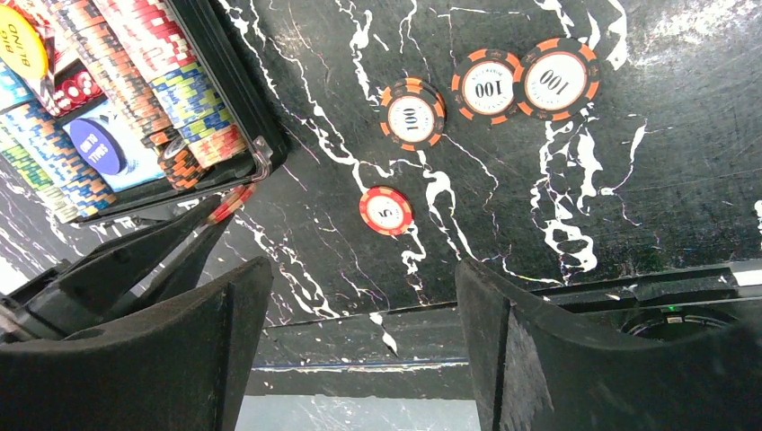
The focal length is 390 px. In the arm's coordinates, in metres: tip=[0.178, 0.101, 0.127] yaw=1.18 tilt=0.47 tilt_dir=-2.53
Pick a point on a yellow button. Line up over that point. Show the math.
Yellow button: pixel (22, 48)
Spot straight below the gripper: (441, 145)
Gap right in the picture ≈ -0.294 m
Gap up in the picture ≈ 0.039 m
Picture right, in the arm's axes = (cos(yaw), sin(yaw)) = (cos(1.18), sin(1.18)) = (0.381, 0.925)
Picture up, in the arm's axes = (-sin(yaw), cos(yaw)) = (-0.925, 0.381)
Move = gap right × picture right + gap up × picture up = -0.294 × (0.381, 0.925) + 0.039 × (-0.925, 0.381) = (-0.148, -0.257) m
Goal = tip + move = (0.178, 0.101) + (-0.148, -0.257) = (0.030, -0.156) m
Length of the move = √((-0.148)² + (-0.257)²) = 0.297 m
Lined up before the move (within 0.02 m)? 0.297 ≥ 0.02, so no
